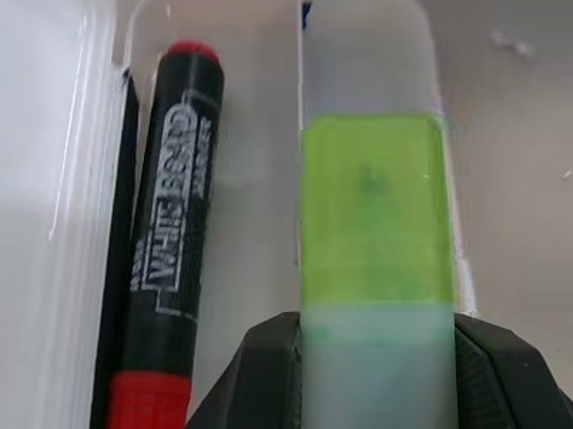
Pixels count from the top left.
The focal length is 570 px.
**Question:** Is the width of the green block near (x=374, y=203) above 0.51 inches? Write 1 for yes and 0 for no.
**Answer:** 1

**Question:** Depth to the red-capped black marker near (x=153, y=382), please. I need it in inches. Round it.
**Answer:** about 5 inches

